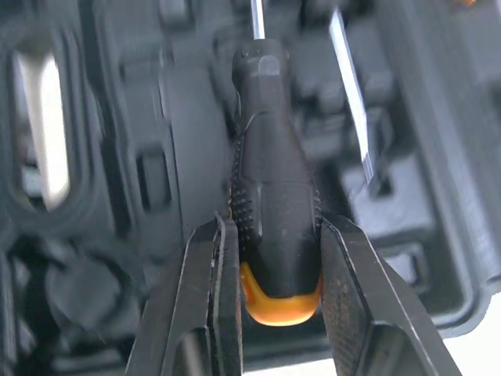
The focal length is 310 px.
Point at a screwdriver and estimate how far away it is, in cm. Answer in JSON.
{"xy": [274, 200], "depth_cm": 8.3}
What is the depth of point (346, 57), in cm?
12.7
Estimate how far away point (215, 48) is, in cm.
13.5
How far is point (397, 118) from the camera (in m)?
0.12
